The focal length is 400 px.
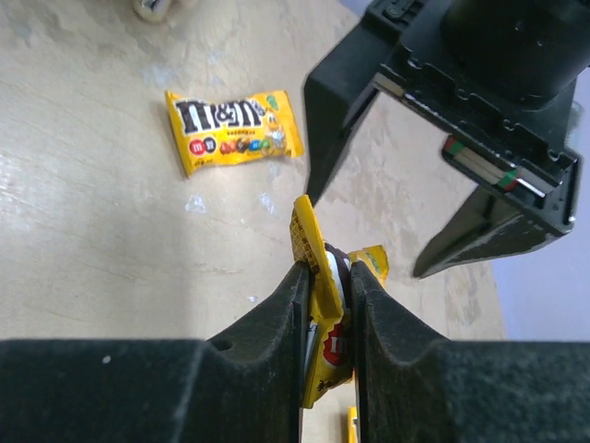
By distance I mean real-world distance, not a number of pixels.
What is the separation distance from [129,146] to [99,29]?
0.092 meters

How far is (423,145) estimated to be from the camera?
0.595 metres

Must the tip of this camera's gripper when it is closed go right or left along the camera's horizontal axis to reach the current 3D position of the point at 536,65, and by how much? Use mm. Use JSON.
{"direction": "right", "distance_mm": 71}

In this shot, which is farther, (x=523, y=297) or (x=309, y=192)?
(x=523, y=297)

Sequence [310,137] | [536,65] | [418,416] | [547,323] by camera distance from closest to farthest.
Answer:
[418,416]
[536,65]
[310,137]
[547,323]

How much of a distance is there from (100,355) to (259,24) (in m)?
0.449

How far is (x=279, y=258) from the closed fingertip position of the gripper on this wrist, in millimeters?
206

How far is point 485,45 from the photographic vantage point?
0.137m

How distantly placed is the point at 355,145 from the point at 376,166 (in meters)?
0.040

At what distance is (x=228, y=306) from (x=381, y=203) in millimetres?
246

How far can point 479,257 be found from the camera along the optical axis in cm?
18.1

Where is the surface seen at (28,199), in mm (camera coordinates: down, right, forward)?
(-13, -154, 247)

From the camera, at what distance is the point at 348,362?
0.128 metres

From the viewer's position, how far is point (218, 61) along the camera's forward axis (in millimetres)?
374

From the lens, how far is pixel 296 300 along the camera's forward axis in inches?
4.06

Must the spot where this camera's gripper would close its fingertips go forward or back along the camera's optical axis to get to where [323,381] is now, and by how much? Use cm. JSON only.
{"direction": "back", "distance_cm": 2.4}

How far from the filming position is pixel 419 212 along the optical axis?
53.2 centimetres

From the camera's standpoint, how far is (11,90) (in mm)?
259

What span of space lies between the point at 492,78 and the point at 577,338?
0.588 m

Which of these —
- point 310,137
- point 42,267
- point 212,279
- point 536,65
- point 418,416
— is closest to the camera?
point 418,416

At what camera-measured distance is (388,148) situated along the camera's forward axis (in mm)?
526

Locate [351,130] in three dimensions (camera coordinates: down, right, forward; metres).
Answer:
(-0.040, 0.025, 0.174)

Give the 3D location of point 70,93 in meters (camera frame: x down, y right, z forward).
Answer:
(-0.085, -0.148, 0.281)

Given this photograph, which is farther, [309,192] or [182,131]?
[182,131]

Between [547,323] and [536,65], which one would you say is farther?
[547,323]

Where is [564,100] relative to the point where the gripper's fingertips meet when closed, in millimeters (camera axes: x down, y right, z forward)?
(-68, 97, 5)

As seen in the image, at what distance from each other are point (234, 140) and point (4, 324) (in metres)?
0.196
